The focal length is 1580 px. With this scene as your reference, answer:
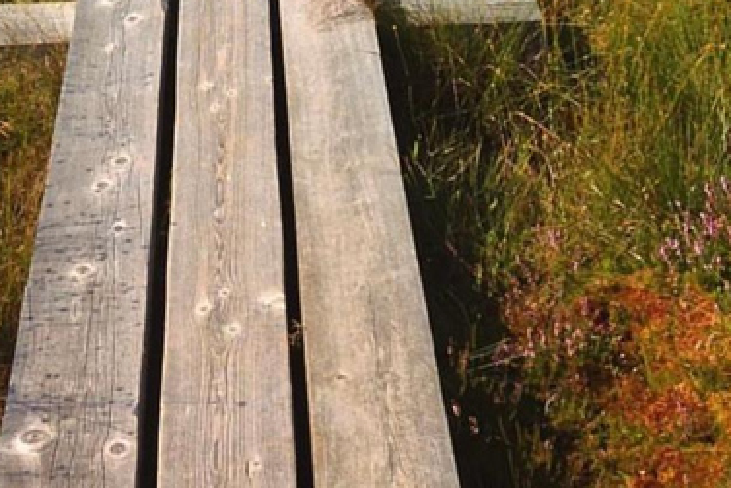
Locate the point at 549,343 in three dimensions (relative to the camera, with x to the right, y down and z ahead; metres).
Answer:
(0.43, 0.23, 3.72)

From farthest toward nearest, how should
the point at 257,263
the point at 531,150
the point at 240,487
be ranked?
the point at 531,150
the point at 257,263
the point at 240,487

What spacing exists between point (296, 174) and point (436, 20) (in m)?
1.07

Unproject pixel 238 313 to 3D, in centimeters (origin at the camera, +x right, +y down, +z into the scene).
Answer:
(-27, 15, 334)

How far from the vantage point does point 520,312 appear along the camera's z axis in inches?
152

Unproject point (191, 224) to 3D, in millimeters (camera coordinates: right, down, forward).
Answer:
(-401, -45, 3635)

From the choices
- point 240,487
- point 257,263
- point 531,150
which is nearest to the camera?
point 240,487

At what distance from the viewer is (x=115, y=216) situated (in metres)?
3.65

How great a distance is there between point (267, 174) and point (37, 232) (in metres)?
0.58

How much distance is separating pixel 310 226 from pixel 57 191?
0.63 metres

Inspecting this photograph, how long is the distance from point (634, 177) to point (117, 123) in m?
1.37

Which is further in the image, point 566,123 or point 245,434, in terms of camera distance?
point 566,123

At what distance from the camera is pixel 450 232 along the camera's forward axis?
4099 millimetres

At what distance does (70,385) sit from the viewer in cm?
310

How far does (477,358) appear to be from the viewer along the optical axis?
3706 mm

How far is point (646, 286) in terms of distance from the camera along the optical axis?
3980 mm

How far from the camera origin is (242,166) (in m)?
3.86

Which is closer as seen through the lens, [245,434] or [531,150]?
[245,434]

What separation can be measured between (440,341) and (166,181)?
80cm

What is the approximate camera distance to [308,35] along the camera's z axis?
4.50m

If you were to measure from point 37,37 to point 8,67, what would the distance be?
0.13 metres

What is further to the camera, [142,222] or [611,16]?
[611,16]

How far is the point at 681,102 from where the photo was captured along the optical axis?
447 cm
